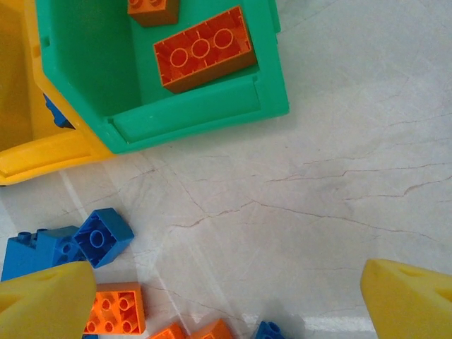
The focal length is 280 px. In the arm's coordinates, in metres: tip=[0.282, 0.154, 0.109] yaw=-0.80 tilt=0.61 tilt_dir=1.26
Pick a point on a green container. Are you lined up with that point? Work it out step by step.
Green container: at (205, 106)
Where the gripper would land, going straight down: (272, 232)
Gap right in the picture ≈ -0.030 m
Gap up in the picture ≈ 0.077 m
Picture right, in the arm's axes = (cos(yaw), sin(yaw)) = (cos(-0.80), sin(-0.80)) = (0.697, -0.717)
Picture up, in the arm's axes = (-sin(yaw), cos(yaw)) = (0.717, 0.697)
Move = gap right · picture right + gap up · picture up = -0.030 · (0.697, -0.717) + 0.077 · (0.717, 0.697) = (0.034, 0.075) m
New position = tip + move = (0.282, 0.154) + (0.034, 0.075) = (0.316, 0.229) m
Length of the move = √(0.034² + 0.075²) = 0.082 m
Lined up (within 0.02 m)? 0.082 ≥ 0.02, so no
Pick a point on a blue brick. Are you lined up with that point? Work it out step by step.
Blue brick: at (103, 236)
Where the gripper would land, going straight down: (272, 232)
Gap right in the picture ≈ -0.122 m
Gap up in the picture ≈ -0.005 m
Picture right, in the arm's axes = (cos(yaw), sin(yaw)) = (cos(-0.80), sin(-0.80)) = (0.697, -0.717)
Picture up, in the arm's axes = (-sin(yaw), cos(yaw)) = (0.717, 0.697)
Move = gap right · picture right + gap up · picture up = -0.122 · (0.697, -0.717) + (-0.005) · (0.717, 0.697) = (-0.089, 0.084) m
New position = tip + move = (0.282, 0.154) + (-0.089, 0.084) = (0.193, 0.238) m
Length of the move = √((-0.089)² + 0.084²) = 0.122 m
Lined up (within 0.02 m)? 0.122 ≥ 0.02, so no
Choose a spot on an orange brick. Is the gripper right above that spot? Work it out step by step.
Orange brick: at (116, 307)
Where the gripper would land, going straight down: (272, 232)
Gap right in the picture ≈ -0.113 m
Gap up in the picture ≈ -0.056 m
Picture right, in the arm's axes = (cos(yaw), sin(yaw)) = (cos(-0.80), sin(-0.80)) = (0.697, -0.717)
Picture up, in the arm's axes = (-sin(yaw), cos(yaw)) = (0.717, 0.697)
Move = gap right · picture right + gap up · picture up = -0.113 · (0.697, -0.717) + (-0.056) · (0.717, 0.697) = (-0.119, 0.042) m
New position = tip + move = (0.282, 0.154) + (-0.119, 0.042) = (0.163, 0.196) m
Length of the move = √((-0.119)² + 0.042²) = 0.126 m
Lined up (within 0.02 m)? 0.126 ≥ 0.02, so no
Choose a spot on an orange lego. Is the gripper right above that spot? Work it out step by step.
Orange lego: at (203, 48)
Where the gripper would land, going straight down: (272, 232)
Gap right in the picture ≈ -0.038 m
Gap up in the picture ≈ 0.122 m
Picture right, in the arm's axes = (cos(yaw), sin(yaw)) = (cos(-0.80), sin(-0.80)) = (0.697, -0.717)
Picture up, in the arm's axes = (-sin(yaw), cos(yaw)) = (0.717, 0.697)
Move = gap right · picture right + gap up · picture up = -0.038 · (0.697, -0.717) + 0.122 · (0.717, 0.697) = (0.061, 0.112) m
New position = tip + move = (0.282, 0.154) + (0.061, 0.112) = (0.343, 0.266) m
Length of the move = √(0.061² + 0.112²) = 0.128 m
Lined up (within 0.02 m)? 0.128 ≥ 0.02, so no
